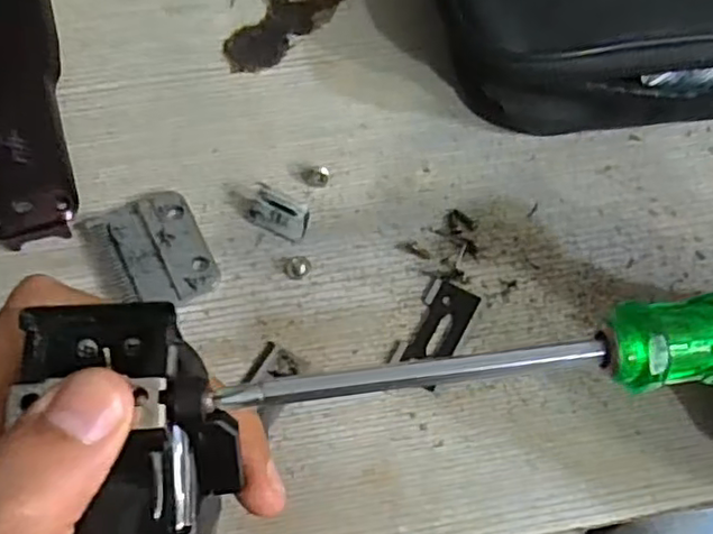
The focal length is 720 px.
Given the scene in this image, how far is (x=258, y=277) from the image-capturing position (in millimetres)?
274

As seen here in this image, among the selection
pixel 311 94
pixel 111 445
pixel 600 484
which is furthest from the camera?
pixel 311 94

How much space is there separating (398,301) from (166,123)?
4.80 inches

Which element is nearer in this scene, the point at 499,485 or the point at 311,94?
the point at 499,485

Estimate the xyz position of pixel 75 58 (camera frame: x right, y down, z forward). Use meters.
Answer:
(-0.118, -0.088, 0.308)

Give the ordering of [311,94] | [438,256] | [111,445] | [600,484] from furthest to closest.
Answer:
1. [311,94]
2. [438,256]
3. [600,484]
4. [111,445]

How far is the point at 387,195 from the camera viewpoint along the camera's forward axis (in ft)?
0.936

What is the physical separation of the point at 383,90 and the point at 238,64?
0.063 metres

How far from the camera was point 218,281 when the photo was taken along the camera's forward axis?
272 mm

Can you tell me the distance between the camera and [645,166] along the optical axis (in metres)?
0.287

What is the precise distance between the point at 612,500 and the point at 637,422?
29 millimetres

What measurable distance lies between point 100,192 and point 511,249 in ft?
0.531

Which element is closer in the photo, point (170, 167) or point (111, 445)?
point (111, 445)

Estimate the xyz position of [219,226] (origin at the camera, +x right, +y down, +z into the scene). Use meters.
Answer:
(-0.053, -0.016, 0.282)

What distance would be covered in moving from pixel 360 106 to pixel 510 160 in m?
0.066

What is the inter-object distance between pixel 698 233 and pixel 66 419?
0.234 meters

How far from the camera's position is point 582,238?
276 mm

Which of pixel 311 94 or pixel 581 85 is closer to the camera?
pixel 581 85

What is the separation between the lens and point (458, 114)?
0.982 feet

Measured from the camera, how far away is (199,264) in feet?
0.898

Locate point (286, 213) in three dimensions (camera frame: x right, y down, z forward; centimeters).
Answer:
(-2.6, -2.0, 27.4)

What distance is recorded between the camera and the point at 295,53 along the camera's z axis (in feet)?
1.022

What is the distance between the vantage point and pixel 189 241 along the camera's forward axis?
0.277m
